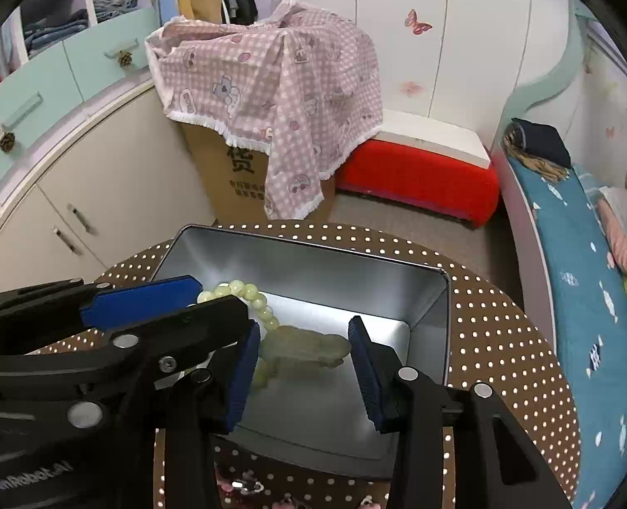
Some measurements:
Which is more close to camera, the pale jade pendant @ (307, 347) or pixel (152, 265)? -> pale jade pendant @ (307, 347)
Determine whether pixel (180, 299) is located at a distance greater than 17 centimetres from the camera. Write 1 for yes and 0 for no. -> 0
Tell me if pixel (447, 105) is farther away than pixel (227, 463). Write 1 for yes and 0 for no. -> 1
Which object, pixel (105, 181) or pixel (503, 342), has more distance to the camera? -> pixel (105, 181)
